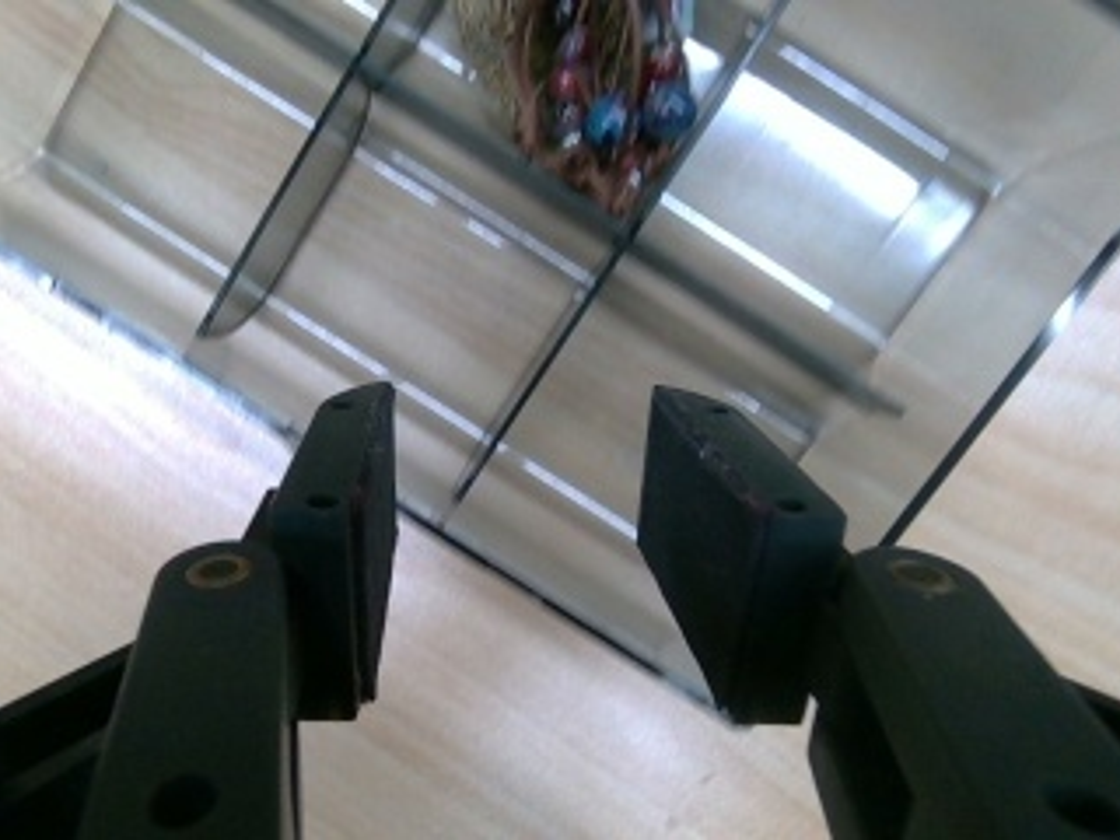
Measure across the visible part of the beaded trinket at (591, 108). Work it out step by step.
Physical span ≈ 3.3 cm
Edges: (516, 108), (694, 108)
Apparent span = 694 - 516 = 178 px
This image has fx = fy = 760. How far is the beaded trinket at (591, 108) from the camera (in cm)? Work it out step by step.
Depth = focal length · physical span / apparent span = 760 · 3.3 / 178 = 14.1 cm
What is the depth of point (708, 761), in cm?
17.8
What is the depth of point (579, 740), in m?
0.180
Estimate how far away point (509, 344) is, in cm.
16.7
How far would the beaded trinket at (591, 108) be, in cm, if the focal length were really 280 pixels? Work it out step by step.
Depth = focal length · physical span / apparent span = 280 · 3.3 / 178 = 5.2 cm
